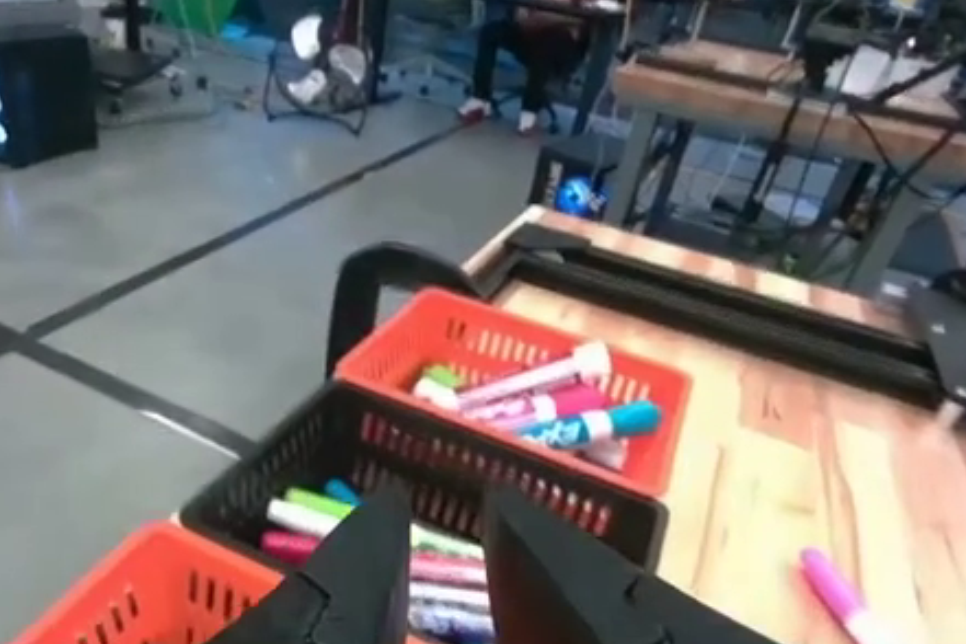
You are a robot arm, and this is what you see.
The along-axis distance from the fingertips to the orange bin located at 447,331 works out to 30.3 centimetres.
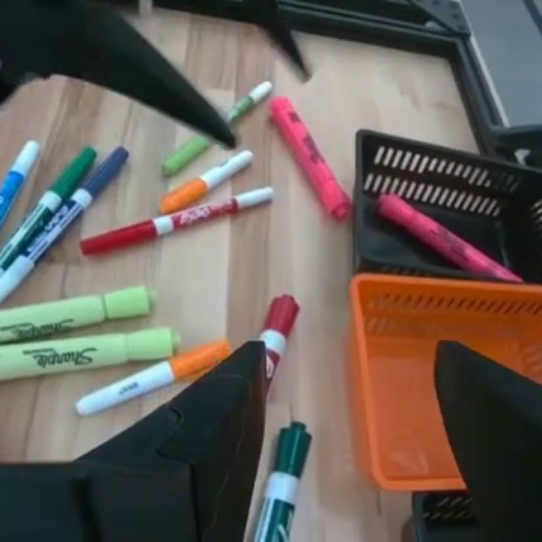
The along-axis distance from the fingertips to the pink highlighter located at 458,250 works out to 24.4 centimetres.
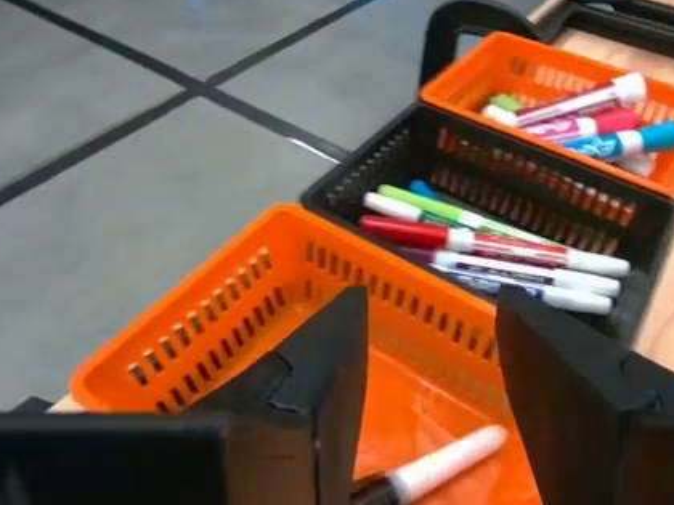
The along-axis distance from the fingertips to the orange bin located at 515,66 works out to 29.5 centimetres.
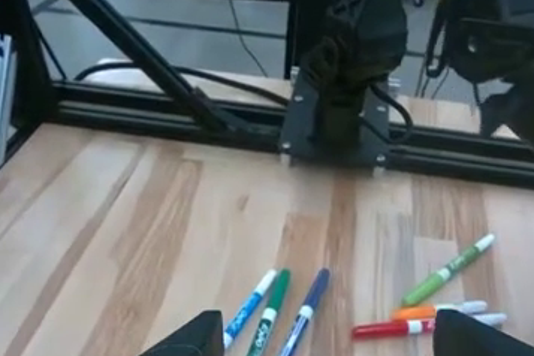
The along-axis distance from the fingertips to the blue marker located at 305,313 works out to 26.2 centimetres.
